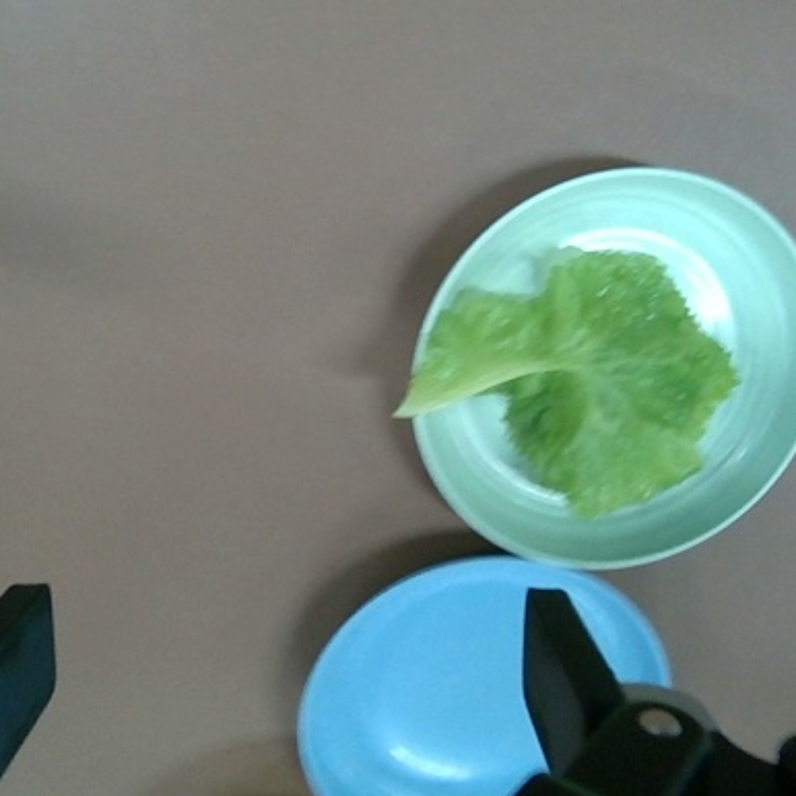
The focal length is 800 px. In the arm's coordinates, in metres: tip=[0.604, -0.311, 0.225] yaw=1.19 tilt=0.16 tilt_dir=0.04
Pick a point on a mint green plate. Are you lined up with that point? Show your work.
Mint green plate: pixel (741, 275)
Where the gripper would land: (286, 350)
Error right in the picture ≈ 0.218 m
Error up in the picture ≈ 0.034 m
Picture right, in the arm's axes = (cos(yaw), sin(yaw)) = (cos(1.19), sin(1.19)) = (0.372, 0.928)
Picture up, in the arm's axes = (-sin(yaw), cos(yaw)) = (-0.928, 0.372)
Move = error right × picture right + error up × picture up = 0.218 × (0.372, 0.928) + 0.034 × (-0.928, 0.372) = (0.050, 0.215) m
New position = tip + move = (0.604, -0.311) + (0.050, 0.215) = (0.654, -0.096) m
Distance to move = √(0.050² + 0.215²) = 0.221 m
Lined up (within 0.02 m)? 0.221 ≥ 0.02, so no
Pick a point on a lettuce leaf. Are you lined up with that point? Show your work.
Lettuce leaf: pixel (605, 368)
Where the gripper would land: (286, 350)
Error right in the picture ≈ 0.151 m
Error up in the picture ≈ -0.008 m
Picture right, in the arm's axes = (cos(yaw), sin(yaw)) = (cos(1.19), sin(1.19)) = (0.372, 0.928)
Picture up, in the arm's axes = (-sin(yaw), cos(yaw)) = (-0.928, 0.372)
Move = error right × picture right + error up × picture up = 0.151 × (0.372, 0.928) + (-0.008) × (-0.928, 0.372) = (0.064, 0.137) m
New position = tip + move = (0.604, -0.311) + (0.064, 0.137) = (0.668, -0.174) m
Distance to move = √(0.064² + 0.137²) = 0.151 m
Lined up (within 0.02 m)? 0.151 ≥ 0.02, so no
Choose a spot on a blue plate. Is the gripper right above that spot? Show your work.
Blue plate: pixel (417, 728)
Where the gripper would land: (286, 350)
Error right in the picture ≈ 0.066 m
Error up in the picture ≈ -0.220 m
Picture right, in the arm's axes = (cos(yaw), sin(yaw)) = (cos(1.19), sin(1.19)) = (0.372, 0.928)
Picture up, in the arm's axes = (-sin(yaw), cos(yaw)) = (-0.928, 0.372)
Move = error right × picture right + error up × picture up = 0.066 × (0.372, 0.928) + (-0.220) × (-0.928, 0.372) = (0.229, -0.021) m
New position = tip + move = (0.604, -0.311) + (0.229, -0.021) = (0.833, -0.332) m
Distance to move = √(0.229² + (-0.021)²) = 0.230 m
Lined up (within 0.02 m)? 0.230 ≥ 0.02, so no
